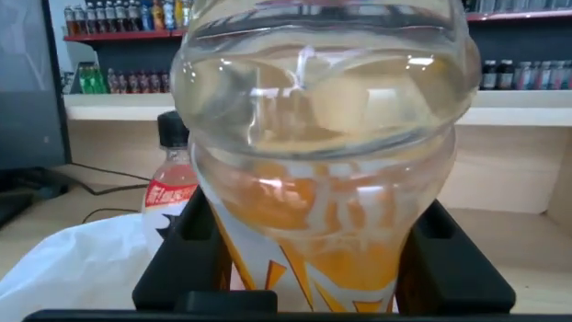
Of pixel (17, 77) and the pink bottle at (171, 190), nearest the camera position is the pink bottle at (171, 190).
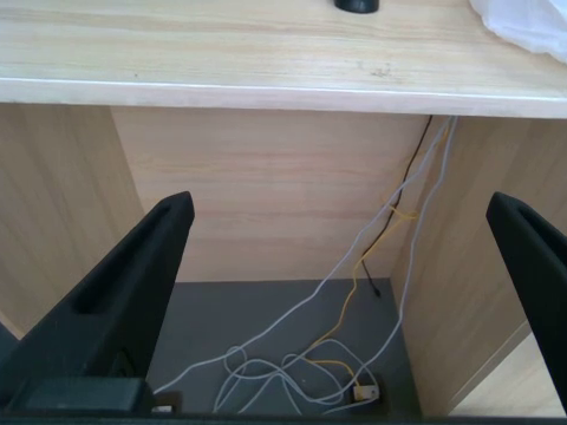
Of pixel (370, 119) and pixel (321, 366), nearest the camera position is pixel (370, 119).
